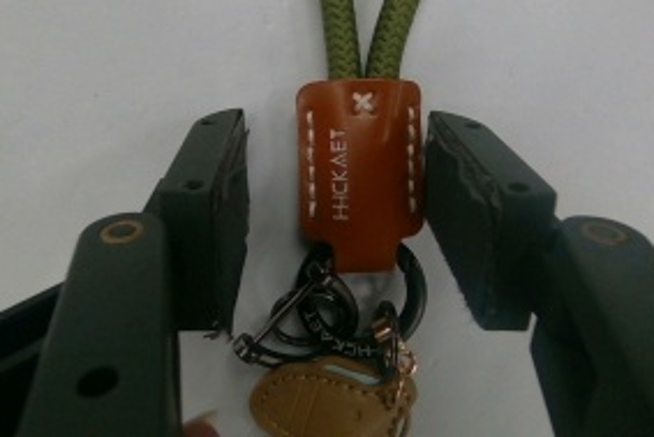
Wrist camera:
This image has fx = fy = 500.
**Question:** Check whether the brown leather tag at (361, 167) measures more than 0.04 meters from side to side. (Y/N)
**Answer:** N

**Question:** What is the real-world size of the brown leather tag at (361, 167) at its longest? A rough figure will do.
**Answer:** about 0.04 meters

